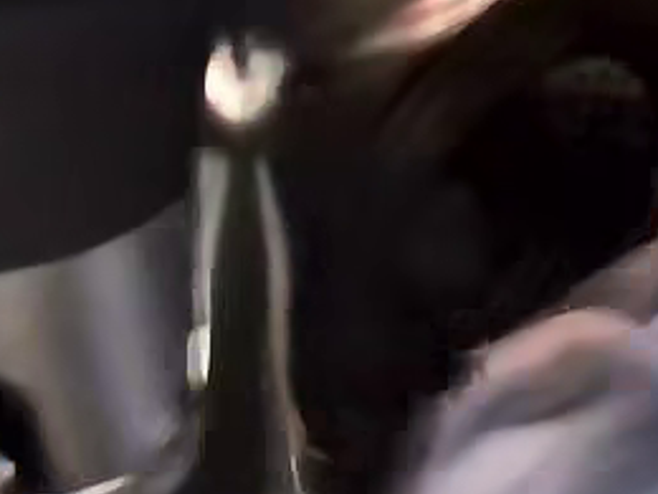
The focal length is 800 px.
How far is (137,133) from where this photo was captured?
10.0cm

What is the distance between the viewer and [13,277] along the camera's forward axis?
12.0 cm

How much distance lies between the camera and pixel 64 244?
0.367 feet

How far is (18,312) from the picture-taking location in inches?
4.80

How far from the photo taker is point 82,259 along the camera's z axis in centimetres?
11.9

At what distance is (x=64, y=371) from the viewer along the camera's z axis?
13.0 centimetres

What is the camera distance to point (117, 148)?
100 mm

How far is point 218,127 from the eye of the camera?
15.2 cm

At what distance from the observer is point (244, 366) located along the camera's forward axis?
0.16 metres
